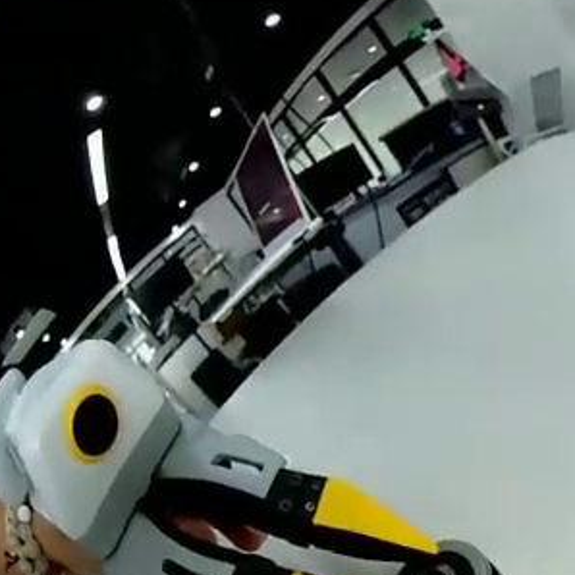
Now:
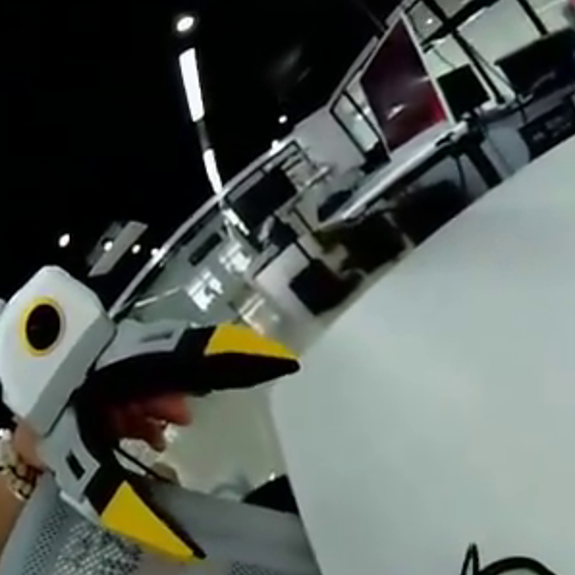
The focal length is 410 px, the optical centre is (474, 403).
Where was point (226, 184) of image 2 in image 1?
[130, 271]
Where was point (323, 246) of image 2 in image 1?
[223, 335]
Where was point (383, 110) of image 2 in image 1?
[254, 207]
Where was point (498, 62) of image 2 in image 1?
[382, 138]
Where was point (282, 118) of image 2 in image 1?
[182, 203]
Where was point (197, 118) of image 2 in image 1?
[102, 202]
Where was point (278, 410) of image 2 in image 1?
hidden
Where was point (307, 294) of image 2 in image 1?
[208, 386]
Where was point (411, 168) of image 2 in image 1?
[273, 267]
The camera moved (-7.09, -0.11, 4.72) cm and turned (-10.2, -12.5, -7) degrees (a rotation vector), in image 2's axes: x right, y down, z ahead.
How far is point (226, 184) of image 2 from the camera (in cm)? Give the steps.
Same point in image 1: (130, 271)
Lens distortion: too large to triangulate
Depth by eye ≈ 381.6 cm
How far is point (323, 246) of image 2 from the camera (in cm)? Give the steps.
Same point in image 1: (223, 335)
Lens distortion: too large to triangulate
Depth by eye ≈ 334.9 cm
